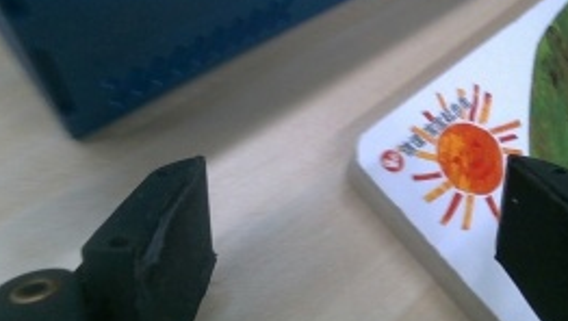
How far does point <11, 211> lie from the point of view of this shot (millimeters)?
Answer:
128 mm
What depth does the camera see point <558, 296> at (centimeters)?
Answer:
7.7 cm
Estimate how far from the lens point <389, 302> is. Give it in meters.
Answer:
0.129 m
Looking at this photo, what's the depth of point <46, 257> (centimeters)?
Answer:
12.5 cm
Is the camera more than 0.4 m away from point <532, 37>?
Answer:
no
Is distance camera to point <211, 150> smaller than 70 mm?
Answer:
no
